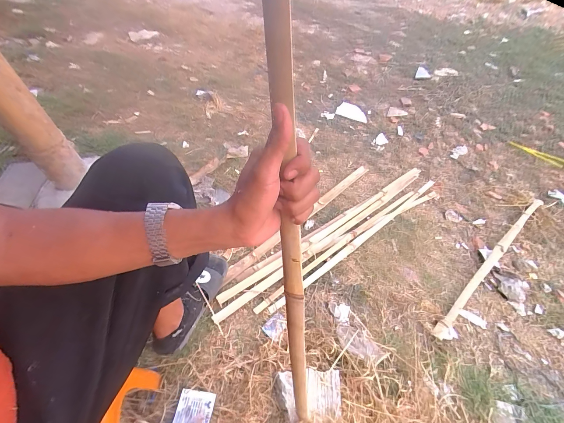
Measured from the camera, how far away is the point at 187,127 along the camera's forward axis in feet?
4.297

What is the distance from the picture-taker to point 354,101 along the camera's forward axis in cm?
147.9

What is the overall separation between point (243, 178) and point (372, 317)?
644 millimetres

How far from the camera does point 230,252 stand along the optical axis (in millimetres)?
804

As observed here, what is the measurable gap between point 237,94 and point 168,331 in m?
1.417

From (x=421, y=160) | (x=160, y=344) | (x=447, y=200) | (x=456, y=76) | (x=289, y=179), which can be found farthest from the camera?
(x=456, y=76)

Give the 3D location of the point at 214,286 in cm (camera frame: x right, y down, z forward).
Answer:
(-17.4, 19.3, 68.9)

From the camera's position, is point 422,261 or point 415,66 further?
point 415,66

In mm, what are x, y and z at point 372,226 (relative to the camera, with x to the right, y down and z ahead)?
(309, 50, 916)

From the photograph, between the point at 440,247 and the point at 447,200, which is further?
the point at 447,200

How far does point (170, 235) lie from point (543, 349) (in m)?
0.987

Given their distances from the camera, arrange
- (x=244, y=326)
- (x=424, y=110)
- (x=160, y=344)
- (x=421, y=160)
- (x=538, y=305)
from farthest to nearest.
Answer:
(x=424, y=110) → (x=421, y=160) → (x=538, y=305) → (x=244, y=326) → (x=160, y=344)

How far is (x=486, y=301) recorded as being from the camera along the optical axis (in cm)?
78.9

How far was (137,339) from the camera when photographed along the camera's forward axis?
1.160ft

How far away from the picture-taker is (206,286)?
2.177ft

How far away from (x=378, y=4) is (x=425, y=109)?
148.0 centimetres

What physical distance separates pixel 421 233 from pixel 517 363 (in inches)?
16.24

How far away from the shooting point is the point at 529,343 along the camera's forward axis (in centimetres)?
72.3

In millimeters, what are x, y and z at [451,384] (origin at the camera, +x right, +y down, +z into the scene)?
(398, 407, 629)

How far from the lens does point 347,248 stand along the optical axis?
0.842 metres

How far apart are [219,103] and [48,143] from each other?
0.842 meters

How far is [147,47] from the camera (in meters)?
2.242

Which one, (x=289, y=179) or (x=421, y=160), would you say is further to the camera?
(x=421, y=160)
